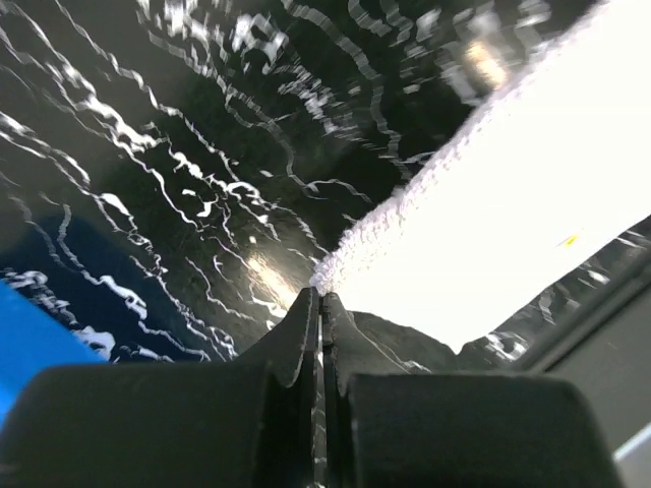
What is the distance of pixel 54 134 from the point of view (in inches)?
12.91

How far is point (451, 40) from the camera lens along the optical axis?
331 mm

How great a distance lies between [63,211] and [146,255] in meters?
0.079

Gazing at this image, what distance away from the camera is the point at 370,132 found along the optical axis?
341 millimetres

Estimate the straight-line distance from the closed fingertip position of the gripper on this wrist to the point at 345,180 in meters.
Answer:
0.214

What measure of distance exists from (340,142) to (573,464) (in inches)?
12.98

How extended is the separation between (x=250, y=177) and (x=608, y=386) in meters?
0.408

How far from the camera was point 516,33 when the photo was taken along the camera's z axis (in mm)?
332

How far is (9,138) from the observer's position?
0.327 m

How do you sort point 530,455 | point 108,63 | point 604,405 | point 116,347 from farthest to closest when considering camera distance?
point 604,405 → point 116,347 → point 108,63 → point 530,455

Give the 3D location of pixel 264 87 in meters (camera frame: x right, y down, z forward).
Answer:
(-0.052, -0.134, 0.330)

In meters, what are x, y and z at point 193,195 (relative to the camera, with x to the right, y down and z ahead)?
(-0.115, -0.045, 0.343)

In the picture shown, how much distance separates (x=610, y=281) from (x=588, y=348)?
0.229 ft

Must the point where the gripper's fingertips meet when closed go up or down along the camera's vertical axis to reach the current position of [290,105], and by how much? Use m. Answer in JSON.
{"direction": "up", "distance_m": 0.139}

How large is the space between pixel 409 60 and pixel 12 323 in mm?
395

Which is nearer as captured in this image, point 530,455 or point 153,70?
point 530,455

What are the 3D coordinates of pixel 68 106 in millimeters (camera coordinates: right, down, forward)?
(-214, -117, 325)

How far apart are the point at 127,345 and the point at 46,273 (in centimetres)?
9.5

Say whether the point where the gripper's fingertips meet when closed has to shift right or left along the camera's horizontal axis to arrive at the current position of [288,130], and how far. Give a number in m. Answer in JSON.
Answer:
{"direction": "left", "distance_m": 0.031}

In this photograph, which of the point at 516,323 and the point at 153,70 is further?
the point at 516,323

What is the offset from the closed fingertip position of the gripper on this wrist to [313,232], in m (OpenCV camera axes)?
(-0.010, -0.033, 0.205)

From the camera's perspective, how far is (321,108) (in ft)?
1.100

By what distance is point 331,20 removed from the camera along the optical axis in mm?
323

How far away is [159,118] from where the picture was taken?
33.0 cm

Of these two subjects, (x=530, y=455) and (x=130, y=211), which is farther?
(x=130, y=211)

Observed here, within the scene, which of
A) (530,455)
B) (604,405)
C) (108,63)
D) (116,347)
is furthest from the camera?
(604,405)

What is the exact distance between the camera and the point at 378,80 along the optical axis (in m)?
0.334
